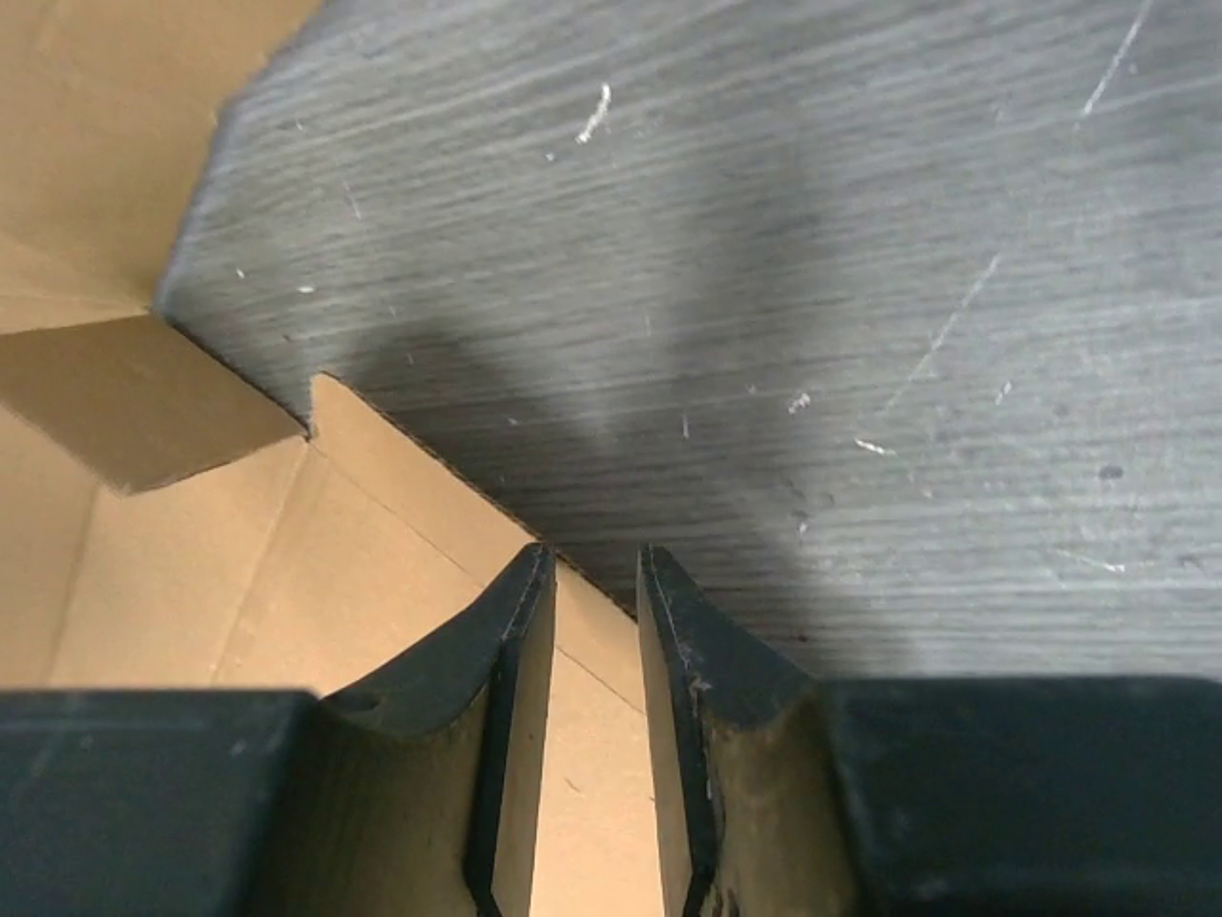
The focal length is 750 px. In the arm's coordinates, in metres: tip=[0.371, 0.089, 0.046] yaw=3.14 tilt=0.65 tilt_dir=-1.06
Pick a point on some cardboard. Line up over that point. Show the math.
Cardboard: pixel (193, 543)
Where the gripper would land: (643, 497)
Offset right in the image ≈ -0.147 m
Offset up in the image ≈ -0.033 m
Image right, in the arm's axes = (cos(yaw), sin(yaw)) = (cos(3.14), sin(3.14)) = (-1.000, 0.002)
Image up, in the arm's axes = (-sin(yaw), cos(yaw)) = (-0.002, -1.000)
Move = offset right × image right + offset up × image up = -0.147 × (-1.000, 0.002) + (-0.033) × (-0.002, -1.000) = (0.147, 0.033) m
Target = tip + move = (0.371, 0.089) + (0.147, 0.033) = (0.518, 0.122) m
Length of the move = √(0.147² + 0.033²) = 0.151 m
Lined up before the move (within 0.02 m)? 0.151 ≥ 0.02, so no
